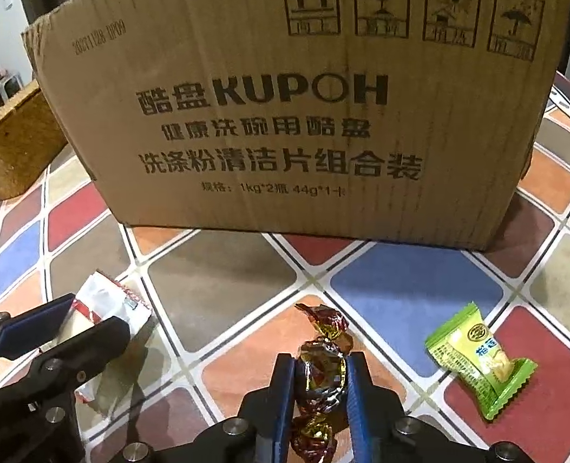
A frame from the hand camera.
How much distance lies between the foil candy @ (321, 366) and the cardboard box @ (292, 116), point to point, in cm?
Estimated: 9.4 cm.
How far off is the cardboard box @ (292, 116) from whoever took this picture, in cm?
That's 12.4 cm.
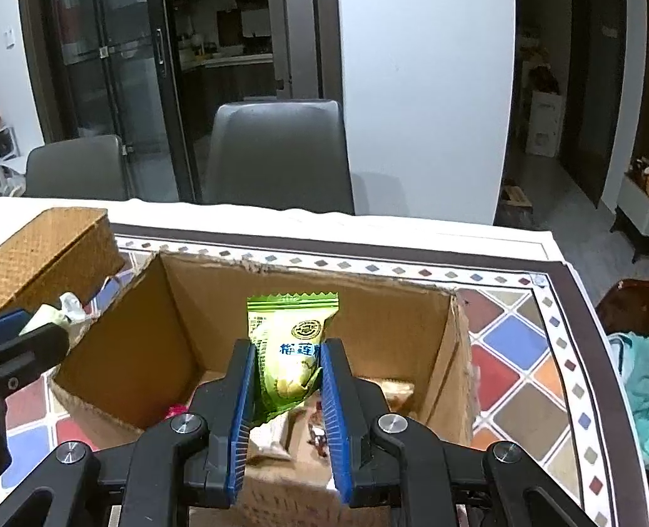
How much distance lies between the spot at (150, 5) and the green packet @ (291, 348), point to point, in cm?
Estimated: 167.9 cm.
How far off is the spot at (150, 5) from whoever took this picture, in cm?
That's 120.4 cm.
